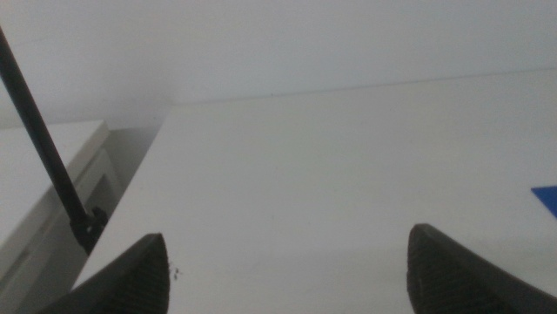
(1) How far is it from the fingertips to the thin black rod seen at (43, 149)?
Solution: 430 millimeters
